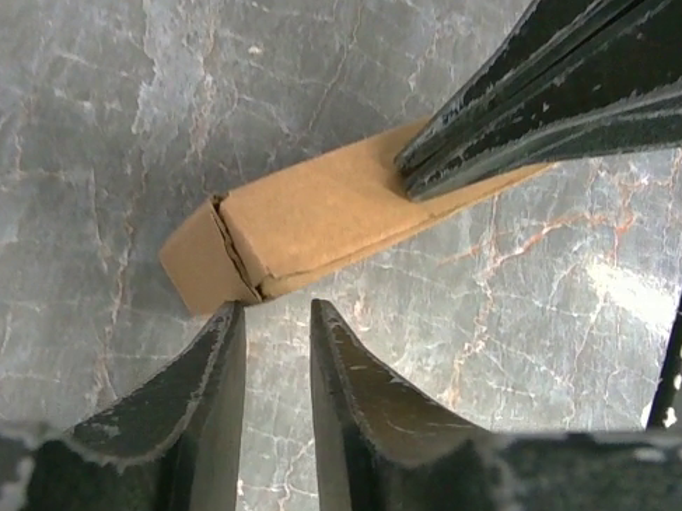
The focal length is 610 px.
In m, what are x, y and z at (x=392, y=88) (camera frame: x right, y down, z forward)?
(0.021, -0.071, 0.257)

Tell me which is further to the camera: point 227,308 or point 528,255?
point 528,255

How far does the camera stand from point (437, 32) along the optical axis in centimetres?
27.1

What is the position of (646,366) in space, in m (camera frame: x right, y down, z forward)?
(0.134, 0.049, 0.281)

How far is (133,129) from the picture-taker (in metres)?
0.212

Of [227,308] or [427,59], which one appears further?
[427,59]

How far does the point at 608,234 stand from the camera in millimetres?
287

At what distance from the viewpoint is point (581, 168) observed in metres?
0.288

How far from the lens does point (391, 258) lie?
24.3 centimetres

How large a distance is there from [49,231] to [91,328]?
0.117ft

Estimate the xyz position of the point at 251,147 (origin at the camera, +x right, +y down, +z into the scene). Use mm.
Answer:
(-35, -41, 228)

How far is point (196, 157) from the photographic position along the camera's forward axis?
0.219 metres

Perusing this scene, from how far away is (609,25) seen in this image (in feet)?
0.337

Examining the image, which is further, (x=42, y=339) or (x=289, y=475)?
(x=289, y=475)

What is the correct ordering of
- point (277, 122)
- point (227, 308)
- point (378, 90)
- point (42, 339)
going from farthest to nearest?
point (378, 90) > point (277, 122) > point (42, 339) > point (227, 308)

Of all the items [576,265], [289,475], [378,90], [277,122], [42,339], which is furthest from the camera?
[576,265]

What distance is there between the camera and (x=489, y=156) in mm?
126

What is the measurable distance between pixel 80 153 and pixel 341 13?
0.124m

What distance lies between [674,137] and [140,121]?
0.542ft

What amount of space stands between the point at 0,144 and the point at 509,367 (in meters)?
0.209

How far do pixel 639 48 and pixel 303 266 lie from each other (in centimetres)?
7.5

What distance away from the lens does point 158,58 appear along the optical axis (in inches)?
8.66

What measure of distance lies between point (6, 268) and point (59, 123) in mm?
53
